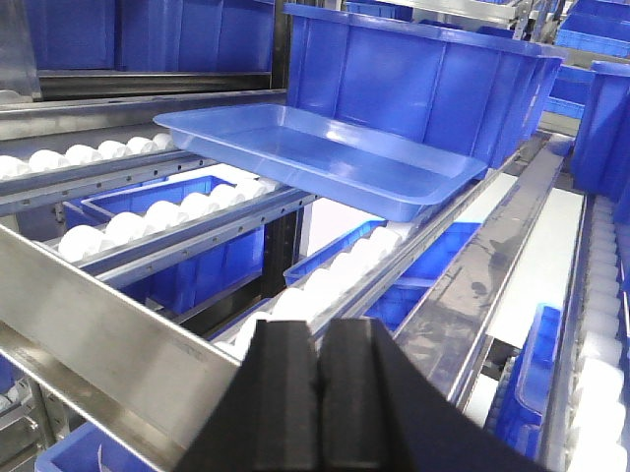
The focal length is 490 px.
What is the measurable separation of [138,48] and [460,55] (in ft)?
1.69

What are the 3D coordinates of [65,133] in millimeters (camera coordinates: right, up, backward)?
(-289, 101, -569)

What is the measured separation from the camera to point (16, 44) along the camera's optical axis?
1.835ft

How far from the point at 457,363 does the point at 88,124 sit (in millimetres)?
519

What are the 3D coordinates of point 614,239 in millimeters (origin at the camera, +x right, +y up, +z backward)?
(344, -23, -563)

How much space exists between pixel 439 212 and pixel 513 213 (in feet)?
0.24

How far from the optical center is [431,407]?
78 mm

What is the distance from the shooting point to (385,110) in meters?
0.66

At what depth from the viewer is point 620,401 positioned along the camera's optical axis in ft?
0.96

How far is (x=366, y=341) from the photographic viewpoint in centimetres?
10.4

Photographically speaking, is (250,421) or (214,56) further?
(214,56)

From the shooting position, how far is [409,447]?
2.62 inches

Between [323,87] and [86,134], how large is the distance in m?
0.32

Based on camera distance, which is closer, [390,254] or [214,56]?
[390,254]

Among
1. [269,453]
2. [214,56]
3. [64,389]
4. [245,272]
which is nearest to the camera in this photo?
[269,453]

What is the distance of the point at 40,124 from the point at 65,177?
10.4cm

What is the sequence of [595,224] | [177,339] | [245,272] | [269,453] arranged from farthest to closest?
[245,272] → [595,224] → [177,339] → [269,453]

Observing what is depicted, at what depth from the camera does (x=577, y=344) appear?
0.35 m

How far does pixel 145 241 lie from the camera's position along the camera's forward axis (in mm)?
364

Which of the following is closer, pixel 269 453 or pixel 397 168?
pixel 269 453

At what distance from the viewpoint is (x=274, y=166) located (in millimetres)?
478

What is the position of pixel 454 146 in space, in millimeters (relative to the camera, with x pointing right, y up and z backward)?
(180, 95, -627)

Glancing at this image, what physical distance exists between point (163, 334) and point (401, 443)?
194 mm
